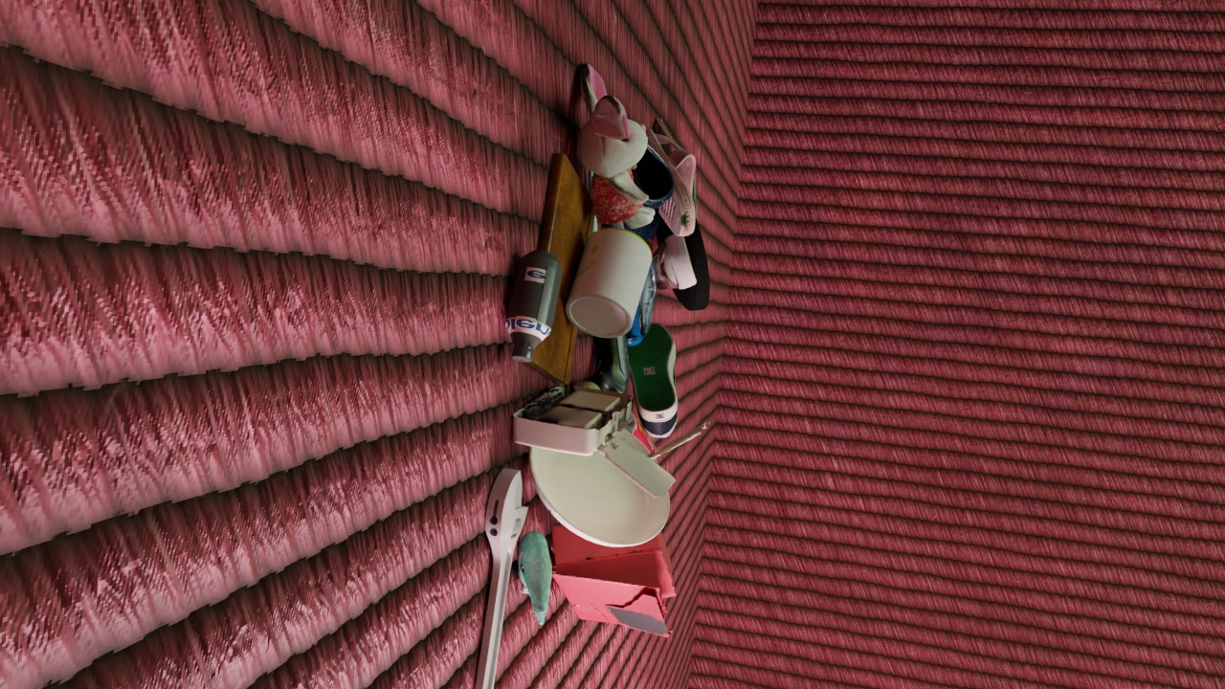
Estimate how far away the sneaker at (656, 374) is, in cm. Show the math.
Opposite edges: (653, 323), (658, 439)
Actual size parallel to the image plane ≈ 18.8 cm
Apparent size = √((658 - 653)² + (439 - 323)²) = 116 px
Focal length ≈ 880 px
Distance from the camera = focal length × actual size / apparent size = 880 × 18.8 / 116 = 142.6 cm
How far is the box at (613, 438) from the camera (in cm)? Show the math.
Opposite edges: (513, 418), (674, 479)
Actual size parallel to the image plane ≈ 18.8 cm
Apparent size = √((674 - 513)² + (479 - 418)²) = 172 px
Distance from the camera = focal length × actual size / apparent size = 880 × 18.8 / 172 = 96.2 cm
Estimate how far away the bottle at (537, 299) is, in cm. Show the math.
Opposite edges: (544, 251), (519, 361)
Actual size parallel to the image plane ≈ 11.2 cm
Apparent size = √((544 - 519)² + (361 - 251)²) = 113 px
Distance from the camera = focal length × actual size / apparent size = 880 × 11.2 / 113 = 87.2 cm
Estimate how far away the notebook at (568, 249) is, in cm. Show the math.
Opposite edges: (574, 164), (546, 376)
Actual size parallel to the image plane ≈ 25.0 cm
Apparent size = √((574 - 546)² + (376 - 164)²) = 214 px
Distance from the camera = focal length × actual size / apparent size = 880 × 25.0 / 214 = 102.8 cm
